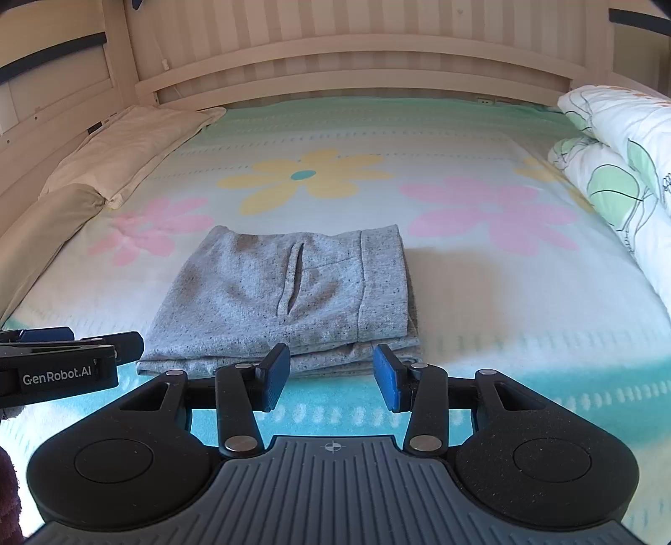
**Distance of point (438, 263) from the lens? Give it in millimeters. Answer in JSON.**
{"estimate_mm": 346}

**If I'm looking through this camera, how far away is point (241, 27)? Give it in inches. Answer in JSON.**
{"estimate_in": 31.2}

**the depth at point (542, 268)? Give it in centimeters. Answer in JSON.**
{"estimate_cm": 31.8}

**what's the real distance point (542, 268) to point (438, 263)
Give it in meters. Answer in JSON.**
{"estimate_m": 0.134}

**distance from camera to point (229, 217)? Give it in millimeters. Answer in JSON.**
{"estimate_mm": 490}

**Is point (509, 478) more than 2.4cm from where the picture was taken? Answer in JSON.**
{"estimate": true}

